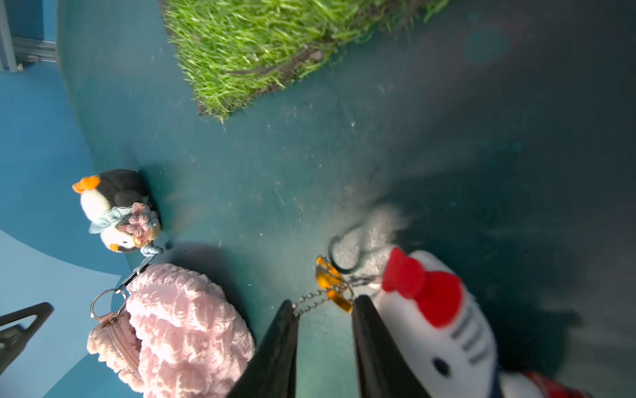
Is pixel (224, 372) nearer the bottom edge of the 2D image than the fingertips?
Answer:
Yes.
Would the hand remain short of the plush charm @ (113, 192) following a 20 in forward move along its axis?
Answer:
No.
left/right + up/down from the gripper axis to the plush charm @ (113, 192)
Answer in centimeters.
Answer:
27.9 cm left, 5.0 cm down.
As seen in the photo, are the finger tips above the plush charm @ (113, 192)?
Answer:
No.
